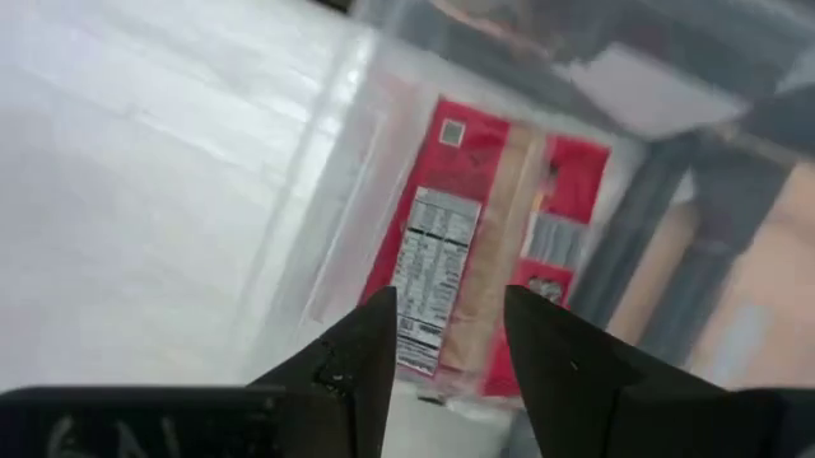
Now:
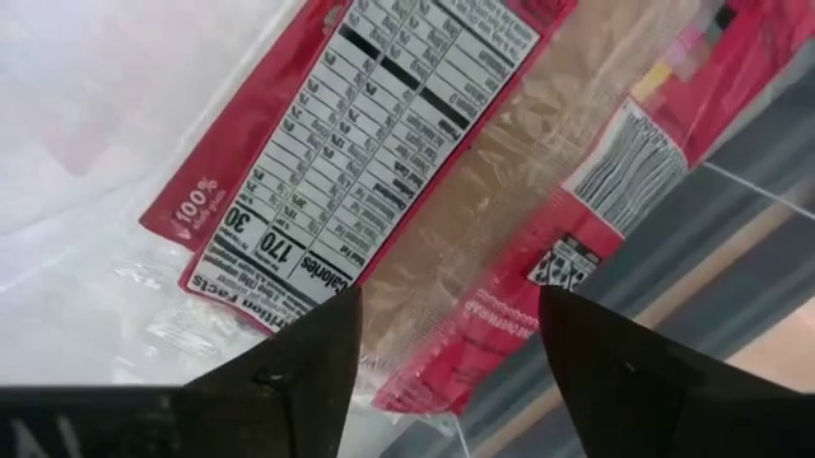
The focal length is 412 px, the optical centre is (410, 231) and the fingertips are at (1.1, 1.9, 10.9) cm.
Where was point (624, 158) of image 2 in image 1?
[544, 234]
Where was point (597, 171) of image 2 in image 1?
[534, 244]
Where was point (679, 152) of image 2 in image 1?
[573, 222]
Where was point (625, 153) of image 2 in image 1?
[544, 232]
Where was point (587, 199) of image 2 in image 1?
[535, 257]
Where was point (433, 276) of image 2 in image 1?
[478, 316]
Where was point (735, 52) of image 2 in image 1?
[570, 177]
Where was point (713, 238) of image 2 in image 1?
[634, 257]
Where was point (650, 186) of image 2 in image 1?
[566, 241]
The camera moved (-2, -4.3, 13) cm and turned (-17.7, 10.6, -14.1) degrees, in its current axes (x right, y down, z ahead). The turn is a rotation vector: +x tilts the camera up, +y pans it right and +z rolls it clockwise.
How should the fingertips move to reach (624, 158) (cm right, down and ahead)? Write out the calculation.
Same point in image 1: (544, 234)
Lens distortion: small
Corrected for the turn = (544, 234) rotated by (17.7, -10.6, 14.1) degrees = (478, 130)
Shift in x = 478 - 624 = -146 px
Pixels from centre = 478 - 410 = 68 px
Depth = (focal length × move right - pixels from centre × move ahead) / shift = (412 × (-2) - 68 × 13) / (-146) = (-824 - 884) / (-146) = -1708 / (-146) = 11.7 cm
Right of the camera = (x - centre x) × depth / focal length = (624 - 410) × 11.7 / 412 = 6.1 cm
Down from the camera = (y - centre y) × depth / focal length = (158 - 231) × 11.7 / 412 = -2.1 cm
From the fingertips = (right, down, depth) - fingertips = (6.1, -2.1, 11.7) - (1.1, 1.9, 10.9) = (5.0, -4.0, 0.8) cm
If I closed now, would that point be between the fingertips? no
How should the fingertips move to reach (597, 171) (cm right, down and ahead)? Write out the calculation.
Same point in image 1: (534, 244)
Lens distortion: small
Corrected for the turn = (534, 244) rotated by (17.7, -10.6, 14.1) degrees = (466, 138)
Shift in x = 466 - 597 = -131 px
Pixels from centre = 466 - 410 = 56 px
Depth = (focal length × move right - pixels from centre × move ahead) / shift = (412 × (-2) - 56 × 13) / (-131) = (-824 - 728) / (-131) = -1552 / (-131) = 11.8 cm
Right of the camera = (x - centre x) × depth / focal length = (597 - 410) × 11.8 / 412 = 5.4 cm
Down from the camera = (y - centre y) × depth / focal length = (171 - 231) × 11.8 / 412 = -1.7 cm
From the fingertips = (right, down, depth) - fingertips = (5.4, -1.7, 11.8) - (1.1, 1.9, 10.9) = (4.3, -3.6, 0.9) cm
If I closed now, would that point be between the fingertips? no
